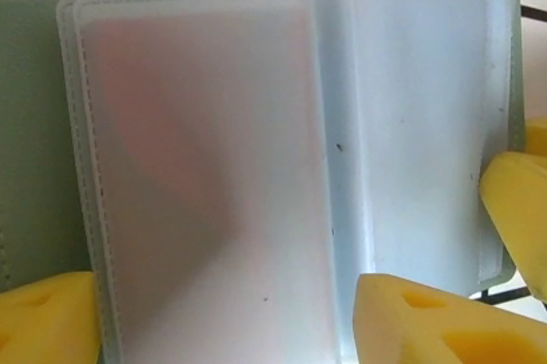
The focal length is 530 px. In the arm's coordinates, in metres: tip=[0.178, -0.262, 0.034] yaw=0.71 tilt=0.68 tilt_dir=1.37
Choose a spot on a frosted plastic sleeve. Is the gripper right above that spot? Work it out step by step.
Frosted plastic sleeve: at (197, 184)
Where the gripper would land: (186, 270)
Error right in the image ≈ 0.003 m
Error up in the image ≈ 0.017 m
Image right, in the arm's axes = (cos(yaw), sin(yaw)) = (cos(0.71), sin(0.71)) = (0.758, 0.652)
Image up, in the arm's axes = (-sin(yaw), cos(yaw)) = (-0.652, 0.758)
Move = error right × image right + error up × image up = 0.003 × (0.758, 0.652) + 0.017 × (-0.652, 0.758) = (-0.009, 0.015) m
Target = tip + move = (0.178, -0.262) + (-0.009, 0.015) = (0.169, -0.247) m
Length of the move = √((-0.009)² + 0.015²) = 0.017 m
Lined up (within 0.02 m)? 0.017 < 0.02, so yes
